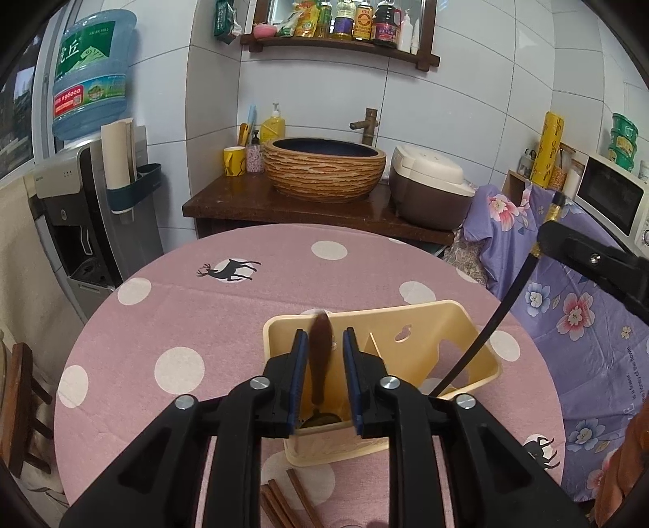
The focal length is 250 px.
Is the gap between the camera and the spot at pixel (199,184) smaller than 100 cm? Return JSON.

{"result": true}

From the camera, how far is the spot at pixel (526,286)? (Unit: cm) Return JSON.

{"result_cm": 68.9}

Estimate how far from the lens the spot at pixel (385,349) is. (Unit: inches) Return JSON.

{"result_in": 7.1}

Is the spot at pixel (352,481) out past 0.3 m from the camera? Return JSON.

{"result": false}

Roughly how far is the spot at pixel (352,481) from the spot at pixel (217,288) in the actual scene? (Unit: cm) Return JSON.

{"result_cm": 33.1}

